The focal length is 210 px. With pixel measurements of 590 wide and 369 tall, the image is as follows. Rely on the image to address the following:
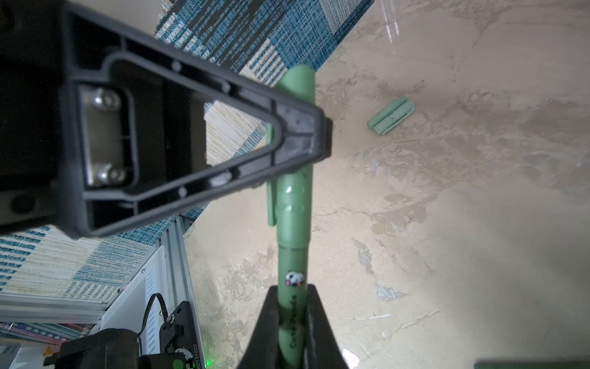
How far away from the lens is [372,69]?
1.187ft

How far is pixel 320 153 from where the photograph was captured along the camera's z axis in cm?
6.5

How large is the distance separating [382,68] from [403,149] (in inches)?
6.53

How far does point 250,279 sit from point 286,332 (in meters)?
0.26

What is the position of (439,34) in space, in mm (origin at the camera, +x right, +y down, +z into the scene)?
(224, -209, 314)

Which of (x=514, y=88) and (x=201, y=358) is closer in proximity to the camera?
(x=514, y=88)

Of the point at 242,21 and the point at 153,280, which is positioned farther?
the point at 153,280

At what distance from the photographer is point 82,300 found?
49.8 centimetres

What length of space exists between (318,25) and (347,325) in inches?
21.69

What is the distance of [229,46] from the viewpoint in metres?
0.42

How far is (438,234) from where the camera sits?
20.6 cm

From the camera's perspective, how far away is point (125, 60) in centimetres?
6.0

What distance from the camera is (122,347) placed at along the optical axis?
236 mm

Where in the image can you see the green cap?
[294,205]

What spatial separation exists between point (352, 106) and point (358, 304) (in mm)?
275

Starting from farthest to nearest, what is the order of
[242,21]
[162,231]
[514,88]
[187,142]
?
[162,231] > [242,21] > [514,88] > [187,142]

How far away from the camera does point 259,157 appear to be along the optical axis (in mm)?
67

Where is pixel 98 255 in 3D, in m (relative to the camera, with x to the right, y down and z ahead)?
(-0.440, 0.158, 0.473)
